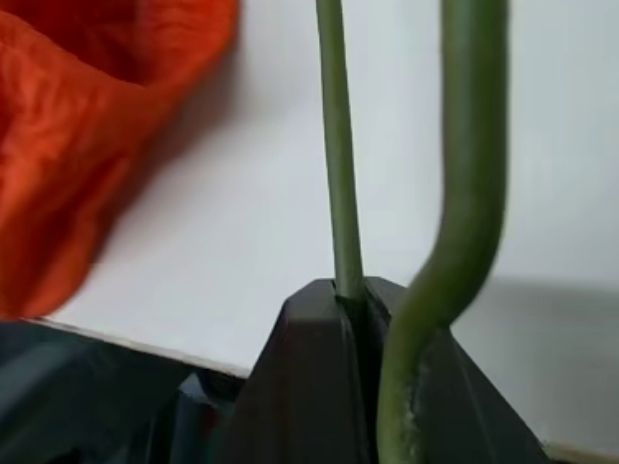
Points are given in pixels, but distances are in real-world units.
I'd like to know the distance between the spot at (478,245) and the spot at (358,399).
That's roughly 0.020 m.

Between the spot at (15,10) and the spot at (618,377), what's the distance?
I'd say 0.162 m.

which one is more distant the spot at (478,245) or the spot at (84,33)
The spot at (84,33), it's more distant.

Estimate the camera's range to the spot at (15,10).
Close to 0.162 m.

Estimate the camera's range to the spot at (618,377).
I'd say 0.123 m.

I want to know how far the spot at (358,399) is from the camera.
Roughly 0.066 m.

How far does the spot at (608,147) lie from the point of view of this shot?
Around 0.127 m.

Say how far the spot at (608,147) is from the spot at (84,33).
Best guess: 0.135 m.

